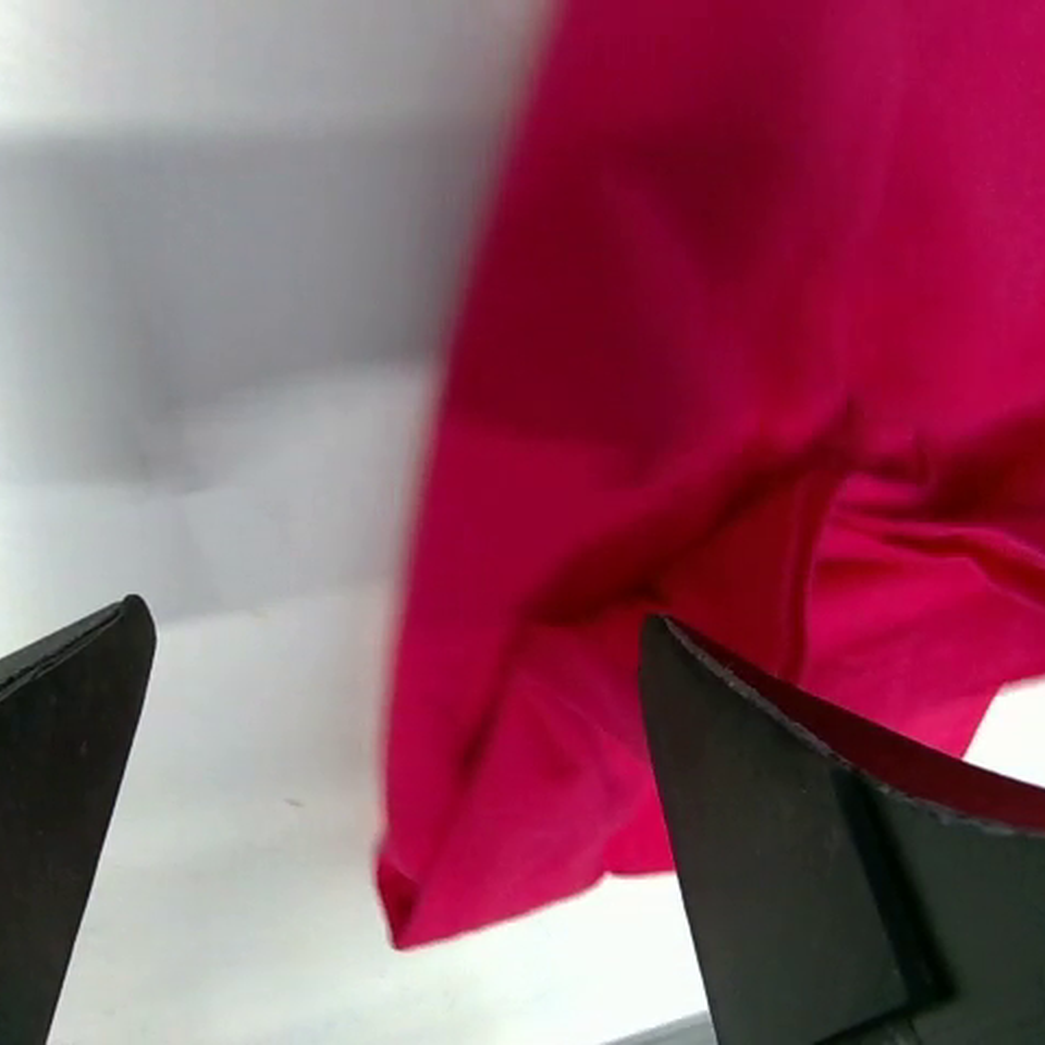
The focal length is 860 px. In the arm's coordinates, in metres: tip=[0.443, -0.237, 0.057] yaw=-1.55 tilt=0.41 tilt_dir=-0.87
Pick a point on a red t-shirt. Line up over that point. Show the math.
Red t-shirt: pixel (756, 414)
Where the gripper would land: (340, 509)
Offset right in the picture ~ 0.081 m
Offset up in the picture ~ 0.020 m
Picture right, in the arm's axes = (cos(yaw), sin(yaw)) = (cos(-1.55), sin(-1.55)) = (0.021, -1.000)
Picture up, in the arm's axes = (-sin(yaw), cos(yaw)) = (1.000, 0.021)
Move = offset right * picture right + offset up * picture up = 0.081 * (0.021, -1.000) + 0.020 * (1.000, 0.021) = (0.022, -0.081) m
Goal = tip + move = (0.443, -0.237) + (0.022, -0.081) = (0.465, -0.318) m
Distance to move = sqrt(0.022**2 + (-0.081)**2) = 0.084 m
Lined up to begin with (within 0.02 m)? 0.084 >= 0.02, so no
